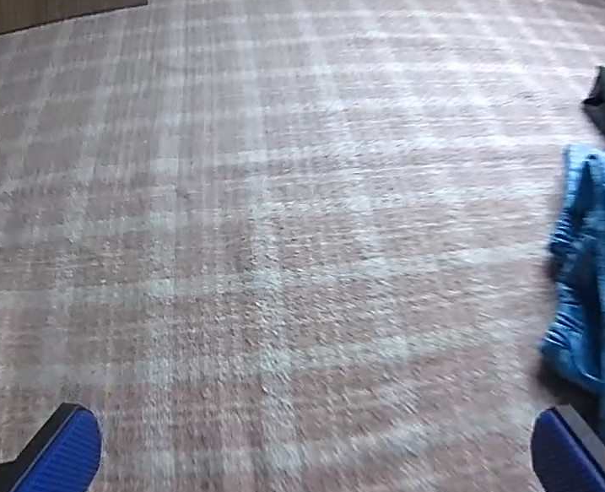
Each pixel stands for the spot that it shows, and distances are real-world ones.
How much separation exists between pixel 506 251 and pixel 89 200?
21.7 centimetres

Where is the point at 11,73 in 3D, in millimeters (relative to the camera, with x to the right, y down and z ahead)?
(-224, -133, 339)

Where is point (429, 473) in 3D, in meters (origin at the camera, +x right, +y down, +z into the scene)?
(0.048, 0.086, 0.180)

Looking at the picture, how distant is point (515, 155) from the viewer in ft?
0.928

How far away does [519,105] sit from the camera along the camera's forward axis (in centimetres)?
31.1

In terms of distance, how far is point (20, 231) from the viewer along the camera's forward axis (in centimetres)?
24.9

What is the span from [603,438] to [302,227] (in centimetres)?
16.8

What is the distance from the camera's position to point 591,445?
0.274 feet

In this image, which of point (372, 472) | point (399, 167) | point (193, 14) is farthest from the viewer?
point (193, 14)

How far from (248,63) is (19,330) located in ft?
0.727

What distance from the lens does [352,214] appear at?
255mm

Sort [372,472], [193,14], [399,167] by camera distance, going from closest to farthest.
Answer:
[372,472], [399,167], [193,14]

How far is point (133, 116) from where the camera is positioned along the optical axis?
0.988ft

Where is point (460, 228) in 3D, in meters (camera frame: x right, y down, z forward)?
(0.078, -0.009, 0.250)

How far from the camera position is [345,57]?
0.338 meters

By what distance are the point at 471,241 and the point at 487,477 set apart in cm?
11.4

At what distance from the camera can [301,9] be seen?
0.380 metres

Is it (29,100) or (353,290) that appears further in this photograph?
(29,100)

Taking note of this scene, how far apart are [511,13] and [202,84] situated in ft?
0.894

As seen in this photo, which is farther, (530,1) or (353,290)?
(530,1)

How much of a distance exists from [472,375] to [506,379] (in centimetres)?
1.6

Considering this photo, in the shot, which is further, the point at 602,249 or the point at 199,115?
the point at 199,115

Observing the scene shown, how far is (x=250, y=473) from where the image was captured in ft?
0.592
